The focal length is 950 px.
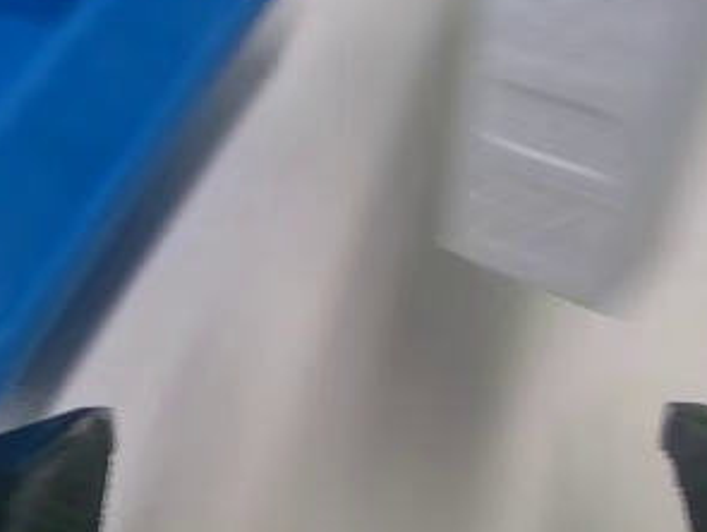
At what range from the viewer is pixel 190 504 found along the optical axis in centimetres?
15.5

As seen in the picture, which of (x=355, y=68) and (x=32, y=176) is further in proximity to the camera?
(x=355, y=68)

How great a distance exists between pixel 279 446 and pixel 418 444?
0.078 ft

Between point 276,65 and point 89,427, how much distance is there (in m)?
0.141

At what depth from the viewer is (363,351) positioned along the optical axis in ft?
0.564

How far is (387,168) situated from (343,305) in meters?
0.035

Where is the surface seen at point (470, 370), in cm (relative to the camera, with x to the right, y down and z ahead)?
(2.1, 1.9, 16.8)

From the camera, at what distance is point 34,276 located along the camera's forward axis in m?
0.153

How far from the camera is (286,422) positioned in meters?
0.164

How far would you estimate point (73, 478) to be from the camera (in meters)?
0.085

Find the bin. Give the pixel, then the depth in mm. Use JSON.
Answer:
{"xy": [65, 87], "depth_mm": 160}

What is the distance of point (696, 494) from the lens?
97mm

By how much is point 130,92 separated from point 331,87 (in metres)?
0.058

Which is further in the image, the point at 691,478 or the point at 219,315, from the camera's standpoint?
the point at 219,315

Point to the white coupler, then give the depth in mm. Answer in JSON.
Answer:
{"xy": [581, 109], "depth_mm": 96}

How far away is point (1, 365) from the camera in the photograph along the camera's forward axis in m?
0.148

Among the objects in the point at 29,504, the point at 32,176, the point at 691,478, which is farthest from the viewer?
the point at 32,176

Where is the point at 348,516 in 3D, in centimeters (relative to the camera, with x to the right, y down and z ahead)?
(-0.1, 4.1, 15.2)

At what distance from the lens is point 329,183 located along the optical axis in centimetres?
19.8
